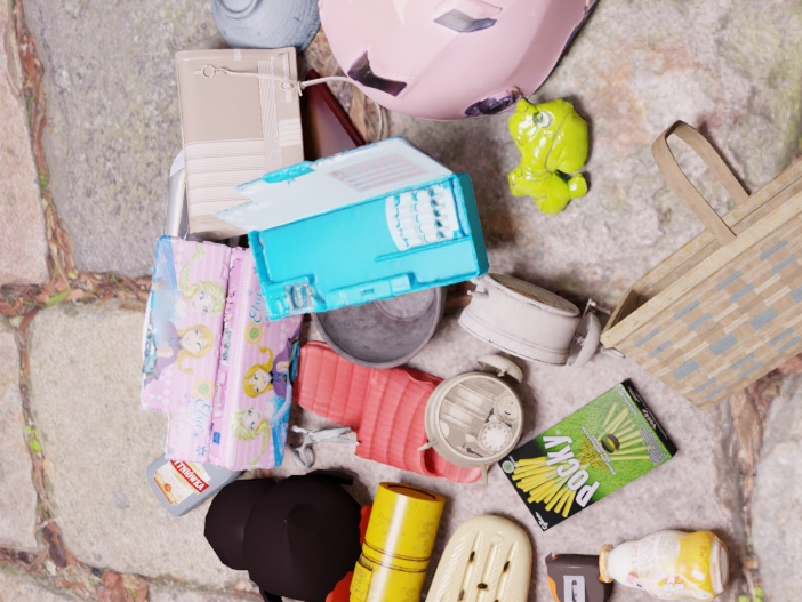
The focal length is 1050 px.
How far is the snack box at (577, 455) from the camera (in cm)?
97.4
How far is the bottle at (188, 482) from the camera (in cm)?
118.4
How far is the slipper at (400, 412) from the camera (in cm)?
105.3
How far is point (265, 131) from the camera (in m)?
0.99
